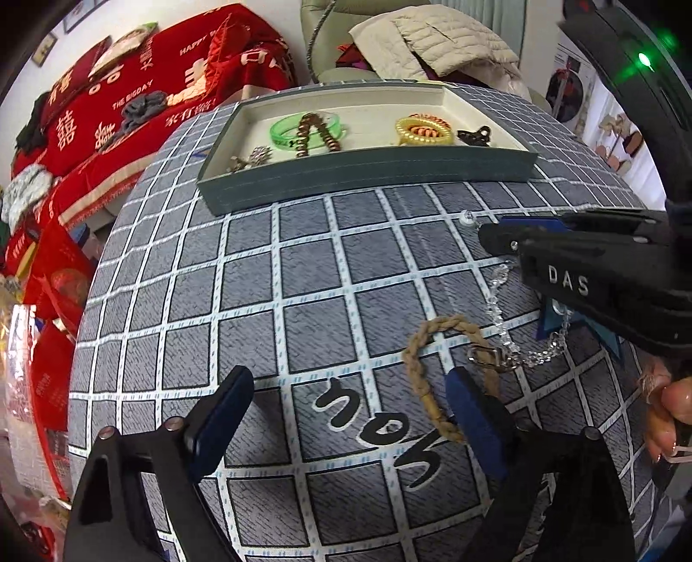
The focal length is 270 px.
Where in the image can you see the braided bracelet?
(432,376)

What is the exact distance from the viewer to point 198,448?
0.06 meters

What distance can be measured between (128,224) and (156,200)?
0.133ft

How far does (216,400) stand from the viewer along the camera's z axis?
0.08 metres

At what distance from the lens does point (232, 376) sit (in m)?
0.10

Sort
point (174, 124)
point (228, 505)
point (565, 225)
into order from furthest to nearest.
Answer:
point (174, 124), point (565, 225), point (228, 505)

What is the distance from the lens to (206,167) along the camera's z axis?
176 millimetres

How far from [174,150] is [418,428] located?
1.385 feet

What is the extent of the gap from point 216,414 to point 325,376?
5.8cm

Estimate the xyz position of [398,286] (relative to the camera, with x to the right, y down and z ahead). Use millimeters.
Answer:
(28, -5, 146)

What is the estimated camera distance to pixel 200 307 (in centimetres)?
14.5

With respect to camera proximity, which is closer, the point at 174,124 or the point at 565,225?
the point at 565,225

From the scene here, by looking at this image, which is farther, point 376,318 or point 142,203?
point 142,203

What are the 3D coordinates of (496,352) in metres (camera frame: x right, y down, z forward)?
(0.073, 0.028, 0.116)

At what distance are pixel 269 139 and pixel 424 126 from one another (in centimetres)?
16.7

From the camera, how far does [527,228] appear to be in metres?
0.11

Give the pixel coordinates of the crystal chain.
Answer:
(537, 357)

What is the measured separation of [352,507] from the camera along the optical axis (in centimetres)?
8.9

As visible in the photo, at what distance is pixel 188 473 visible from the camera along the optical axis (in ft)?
0.16
